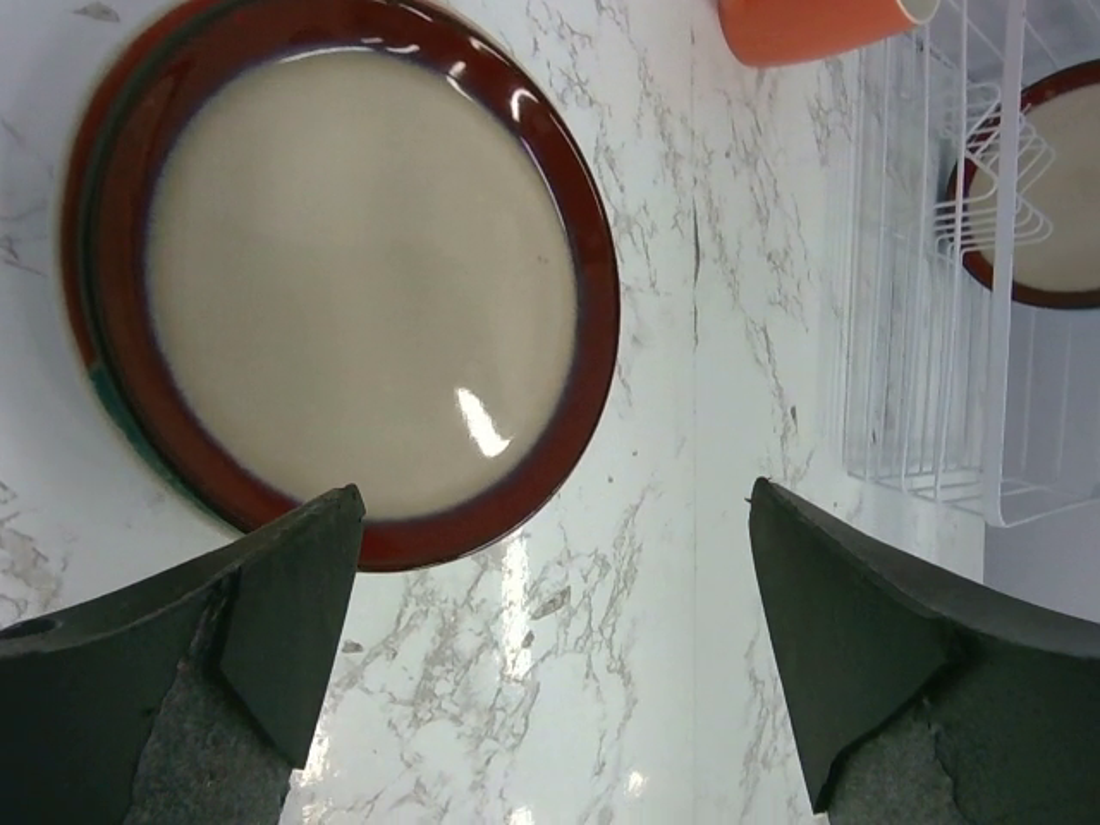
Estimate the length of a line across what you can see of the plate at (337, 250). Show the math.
Real span: about 20.6 cm
Edges: (64, 285), (617, 285)
Span in the image = 617 - 64 = 553 px
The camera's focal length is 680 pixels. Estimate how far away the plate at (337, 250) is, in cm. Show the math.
Depth = focal length * real span / span in the image = 680 * 20.6 / 553 = 25.3 cm
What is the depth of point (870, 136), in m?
0.540
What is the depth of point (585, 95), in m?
0.341
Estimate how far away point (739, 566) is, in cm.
44.4
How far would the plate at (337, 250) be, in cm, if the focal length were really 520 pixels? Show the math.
Depth = focal length * real span / span in the image = 520 * 20.6 / 553 = 19.4 cm
